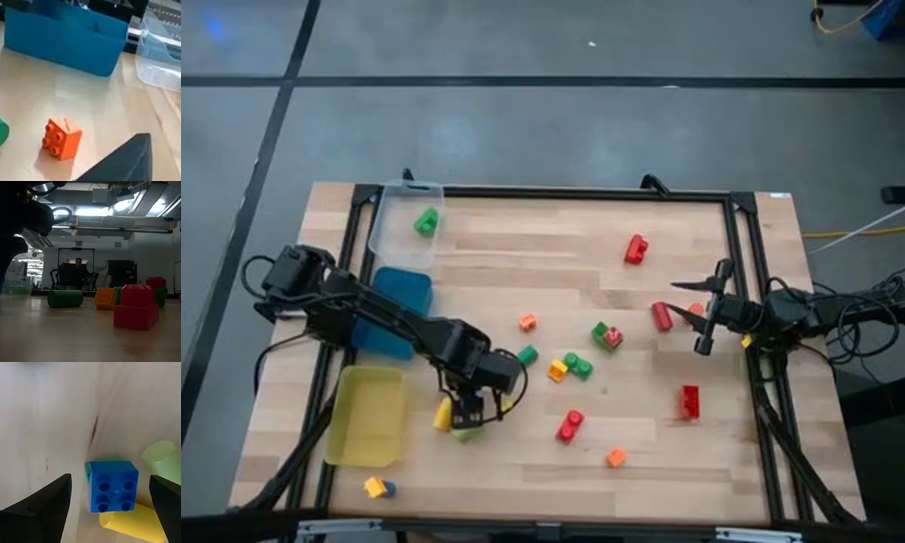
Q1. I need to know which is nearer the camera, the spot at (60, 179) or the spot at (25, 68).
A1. the spot at (60, 179)

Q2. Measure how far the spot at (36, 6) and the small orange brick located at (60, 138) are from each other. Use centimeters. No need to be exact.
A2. 39 centimeters

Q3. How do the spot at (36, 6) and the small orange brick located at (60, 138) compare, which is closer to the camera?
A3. the small orange brick located at (60, 138)

